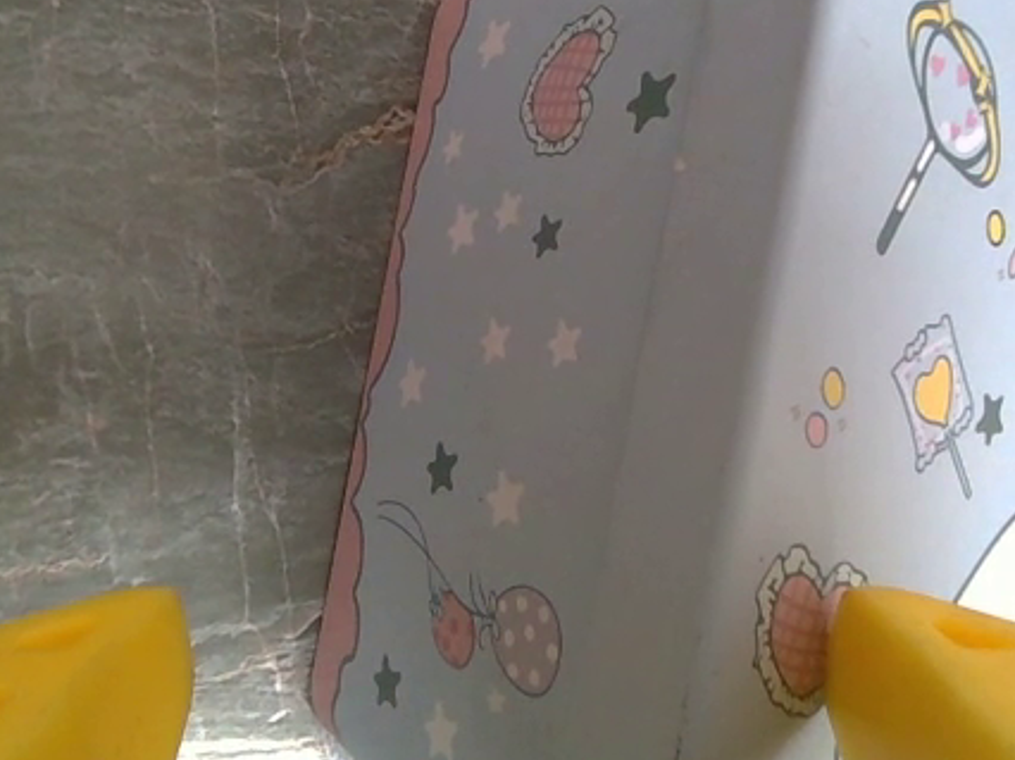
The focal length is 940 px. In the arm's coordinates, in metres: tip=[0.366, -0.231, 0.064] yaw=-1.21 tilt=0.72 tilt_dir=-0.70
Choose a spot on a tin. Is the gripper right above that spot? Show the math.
Tin: at (863, 263)
Where the gripper would land: (283, 493)
Error right in the image: about 0.029 m
Error up in the image: about 0.036 m
Image right, in the arm's axes = (cos(yaw), sin(yaw)) = (cos(-1.21), sin(-1.21)) = (0.353, -0.936)
Image up, in the arm's axes = (-sin(yaw), cos(yaw)) = (0.936, 0.353)
Move = error right * image right + error up * image up = 0.029 * (0.353, -0.936) + 0.036 * (0.936, 0.353) = (0.044, -0.014) m
Goal = tip + move = (0.366, -0.231) + (0.044, -0.014) = (0.410, -0.245) m
Distance to move = sqrt(0.044^2 + (-0.014)^2) = 0.046 m
Lined up (within 0.02 m)? 0.046 >= 0.02, so no
